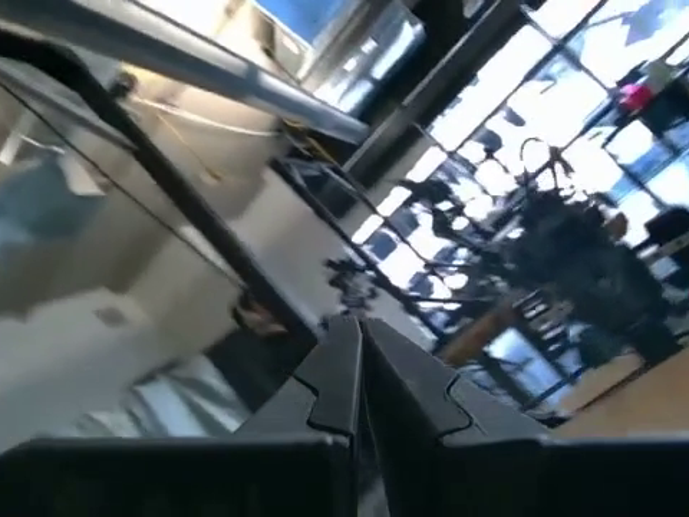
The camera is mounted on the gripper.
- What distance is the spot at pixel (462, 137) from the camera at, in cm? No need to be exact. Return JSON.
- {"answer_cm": 366}
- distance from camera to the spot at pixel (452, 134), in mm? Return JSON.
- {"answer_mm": 3690}
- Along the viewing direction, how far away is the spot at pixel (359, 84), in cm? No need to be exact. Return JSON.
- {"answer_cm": 354}
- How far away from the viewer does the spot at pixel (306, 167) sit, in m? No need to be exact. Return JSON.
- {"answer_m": 3.80}
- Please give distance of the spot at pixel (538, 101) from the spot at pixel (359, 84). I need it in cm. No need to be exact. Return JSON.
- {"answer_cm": 136}
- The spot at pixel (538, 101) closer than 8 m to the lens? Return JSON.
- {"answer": true}
